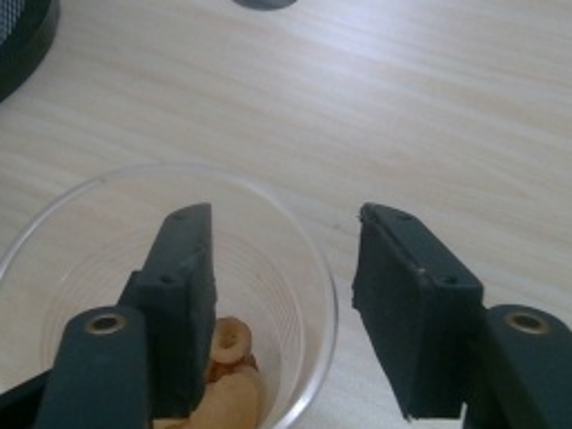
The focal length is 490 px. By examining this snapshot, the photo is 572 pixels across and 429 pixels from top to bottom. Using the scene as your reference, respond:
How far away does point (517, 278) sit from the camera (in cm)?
21.4

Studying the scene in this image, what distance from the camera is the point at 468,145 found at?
0.247 m

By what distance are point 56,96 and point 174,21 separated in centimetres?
8.2

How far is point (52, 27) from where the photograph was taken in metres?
0.256

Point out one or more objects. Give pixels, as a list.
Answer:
- clear plastic cup [105, 243]

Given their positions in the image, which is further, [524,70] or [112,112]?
[524,70]

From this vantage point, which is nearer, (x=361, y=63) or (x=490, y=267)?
(x=490, y=267)

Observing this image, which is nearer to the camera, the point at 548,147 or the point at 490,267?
the point at 490,267

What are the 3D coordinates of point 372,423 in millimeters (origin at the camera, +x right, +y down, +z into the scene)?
(31, 76, 179)

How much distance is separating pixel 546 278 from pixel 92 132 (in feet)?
0.712

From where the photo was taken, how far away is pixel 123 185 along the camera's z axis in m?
0.215

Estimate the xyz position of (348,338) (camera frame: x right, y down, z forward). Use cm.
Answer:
(2.4, 4.9, 19.3)

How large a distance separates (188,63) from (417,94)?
0.405 feet

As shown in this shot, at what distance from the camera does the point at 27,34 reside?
0.783 ft

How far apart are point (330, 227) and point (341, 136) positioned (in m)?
0.052

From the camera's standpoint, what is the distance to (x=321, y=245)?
213mm

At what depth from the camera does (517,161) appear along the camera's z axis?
0.245 m

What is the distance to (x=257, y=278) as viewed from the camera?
0.662 feet
